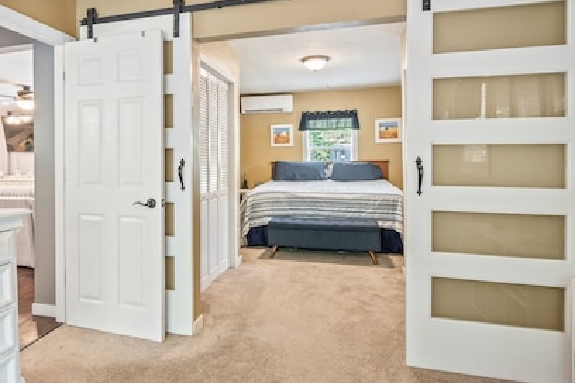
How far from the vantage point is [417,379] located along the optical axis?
2.25 m

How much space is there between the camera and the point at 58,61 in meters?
2.41

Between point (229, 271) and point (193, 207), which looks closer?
point (193, 207)

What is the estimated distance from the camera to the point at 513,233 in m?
2.28

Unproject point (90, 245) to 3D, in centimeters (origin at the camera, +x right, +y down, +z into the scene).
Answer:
(-140, 38, 250)

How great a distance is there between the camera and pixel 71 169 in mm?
2471

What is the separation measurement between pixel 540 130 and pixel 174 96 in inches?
83.5

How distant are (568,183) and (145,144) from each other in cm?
240

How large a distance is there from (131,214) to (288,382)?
139cm

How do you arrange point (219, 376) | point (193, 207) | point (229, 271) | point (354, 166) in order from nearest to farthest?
point (219, 376) < point (193, 207) < point (229, 271) < point (354, 166)

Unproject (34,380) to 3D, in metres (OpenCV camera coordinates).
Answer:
(-1.38, 1.03, 1.94)

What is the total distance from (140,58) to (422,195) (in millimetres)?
1951

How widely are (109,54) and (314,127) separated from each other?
203 inches

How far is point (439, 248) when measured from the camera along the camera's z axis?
7.66 feet

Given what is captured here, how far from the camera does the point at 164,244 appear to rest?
248cm

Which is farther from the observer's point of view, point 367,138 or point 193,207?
point 367,138

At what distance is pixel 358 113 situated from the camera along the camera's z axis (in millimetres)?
7185

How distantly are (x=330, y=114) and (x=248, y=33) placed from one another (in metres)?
4.95

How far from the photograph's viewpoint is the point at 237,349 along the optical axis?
95.9 inches

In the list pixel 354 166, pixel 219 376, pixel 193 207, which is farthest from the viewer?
pixel 354 166

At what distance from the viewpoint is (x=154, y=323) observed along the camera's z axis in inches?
96.7

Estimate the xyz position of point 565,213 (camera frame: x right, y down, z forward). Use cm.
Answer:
(142, 10, 220)

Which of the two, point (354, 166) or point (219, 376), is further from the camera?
point (354, 166)
